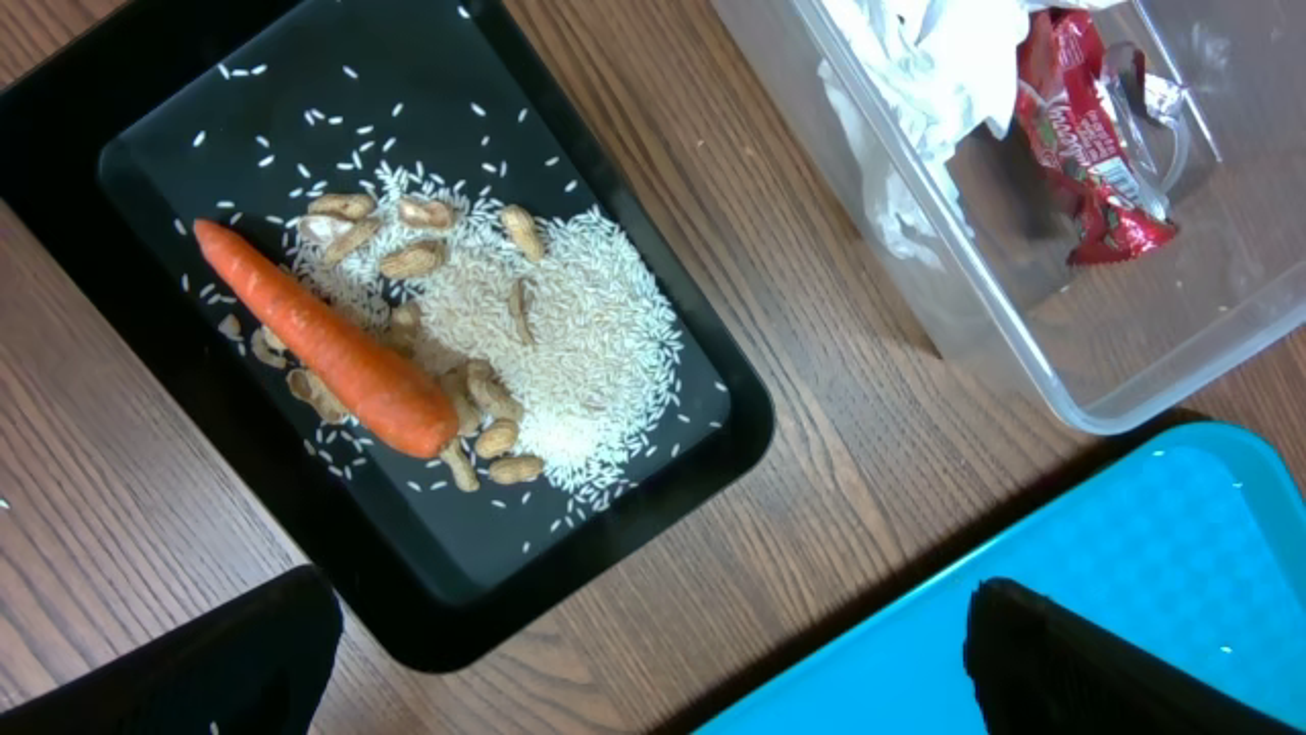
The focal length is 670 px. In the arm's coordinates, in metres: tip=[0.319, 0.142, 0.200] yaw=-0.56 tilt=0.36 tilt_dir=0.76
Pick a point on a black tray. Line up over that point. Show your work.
Black tray: at (160, 43)
Spot straight below the gripper: (611, 396)
Error right in the picture ≈ -0.174 m
Error up in the picture ≈ 0.138 m
Picture right, in the arm's axes = (cos(yaw), sin(yaw)) = (cos(-0.56), sin(-0.56)) = (0.847, -0.531)
Picture up, in the arm's axes = (-sin(yaw), cos(yaw)) = (0.531, 0.847)
Move = error right × picture right + error up × picture up = -0.174 × (0.847, -0.531) + 0.138 × (0.531, 0.847) = (-0.074, 0.209) m
Goal = tip + move = (0.319, 0.142) + (-0.074, 0.209) = (0.245, 0.351) m
Distance to move = √((-0.074)² + 0.209²) = 0.222 m
Already lined up (within 0.02 m)? 0.222 ≥ 0.02, so no
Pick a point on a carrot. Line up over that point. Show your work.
Carrot: at (378, 384)
Spot straight below the gripper: (611, 396)
Error right in the picture ≈ -0.092 m
Error up in the picture ≈ 0.008 m
Picture right, in the arm's axes = (cos(yaw), sin(yaw)) = (cos(-0.56), sin(-0.56)) = (0.847, -0.531)
Picture up, in the arm's axes = (-sin(yaw), cos(yaw)) = (0.531, 0.847)
Move = error right × picture right + error up × picture up = -0.092 × (0.847, -0.531) + 0.008 × (0.531, 0.847) = (-0.074, 0.056) m
Goal = tip + move = (0.319, 0.142) + (-0.074, 0.056) = (0.245, 0.198) m
Distance to move = √((-0.074)² + 0.056²) = 0.093 m
Already lined up (within 0.02 m)? 0.093 ≥ 0.02, so no
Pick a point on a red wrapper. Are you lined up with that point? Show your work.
Red wrapper: at (1117, 205)
Spot straight below the gripper: (611, 396)
Error right in the picture ≈ 0.184 m
Error up in the picture ≈ 0.081 m
Picture right, in the arm's axes = (cos(yaw), sin(yaw)) = (cos(-0.56), sin(-0.56)) = (0.847, -0.531)
Picture up, in the arm's axes = (-sin(yaw), cos(yaw)) = (0.531, 0.847)
Move = error right × picture right + error up × picture up = 0.184 × (0.847, -0.531) + 0.081 × (0.531, 0.847) = (0.199, -0.029) m
Goal = tip + move = (0.319, 0.142) + (0.199, -0.029) = (0.518, 0.113) m
Distance to move = √(0.199² + (-0.029)²) = 0.201 m
Lined up (within 0.02 m)? 0.201 ≥ 0.02, so no
